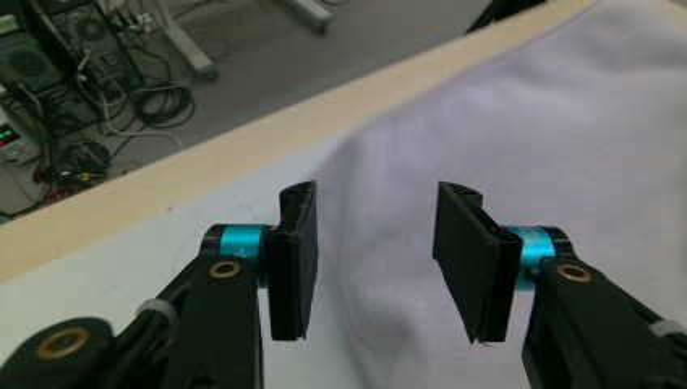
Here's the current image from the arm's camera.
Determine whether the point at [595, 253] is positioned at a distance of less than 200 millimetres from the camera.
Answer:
no
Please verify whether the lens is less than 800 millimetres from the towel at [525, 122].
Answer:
yes
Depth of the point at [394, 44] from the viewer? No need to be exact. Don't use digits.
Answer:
one thousand five hundred thirteen millimetres
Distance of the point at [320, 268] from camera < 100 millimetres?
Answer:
no
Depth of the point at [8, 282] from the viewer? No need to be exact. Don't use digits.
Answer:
two hundred fifty-eight millimetres
